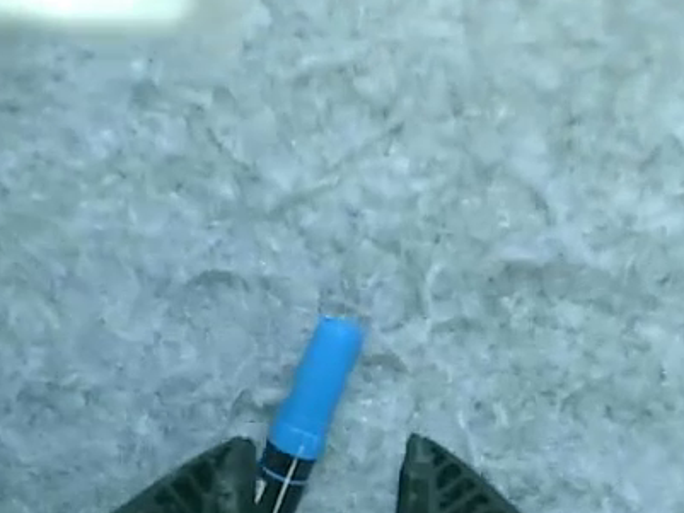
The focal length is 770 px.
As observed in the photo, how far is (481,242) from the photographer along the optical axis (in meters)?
0.144

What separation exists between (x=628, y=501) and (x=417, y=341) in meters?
0.048

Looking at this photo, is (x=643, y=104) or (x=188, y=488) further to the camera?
(x=643, y=104)

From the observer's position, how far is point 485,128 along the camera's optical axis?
0.145m

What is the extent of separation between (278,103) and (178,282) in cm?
4.0

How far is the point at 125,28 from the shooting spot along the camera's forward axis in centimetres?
15.3

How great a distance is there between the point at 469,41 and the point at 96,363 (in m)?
0.095

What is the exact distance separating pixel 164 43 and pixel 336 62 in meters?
0.034

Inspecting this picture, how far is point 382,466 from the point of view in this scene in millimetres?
145

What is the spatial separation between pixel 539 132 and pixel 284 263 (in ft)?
0.174

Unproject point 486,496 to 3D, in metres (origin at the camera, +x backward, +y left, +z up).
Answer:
(-0.112, -0.021, -0.035)

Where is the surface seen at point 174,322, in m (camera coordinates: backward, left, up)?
(-0.150, 0.033, -0.013)

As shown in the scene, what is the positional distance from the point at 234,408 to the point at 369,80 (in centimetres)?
6.8

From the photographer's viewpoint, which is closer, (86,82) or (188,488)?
(188,488)

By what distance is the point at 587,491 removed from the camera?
141mm

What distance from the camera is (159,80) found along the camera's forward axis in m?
0.152

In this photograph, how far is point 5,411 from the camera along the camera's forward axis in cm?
15.3

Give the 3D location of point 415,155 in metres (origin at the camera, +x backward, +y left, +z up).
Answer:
(-0.146, -0.014, 0.019)

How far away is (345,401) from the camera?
0.146 metres

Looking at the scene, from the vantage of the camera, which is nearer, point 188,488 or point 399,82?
point 188,488

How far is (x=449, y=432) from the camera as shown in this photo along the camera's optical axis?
0.144 meters
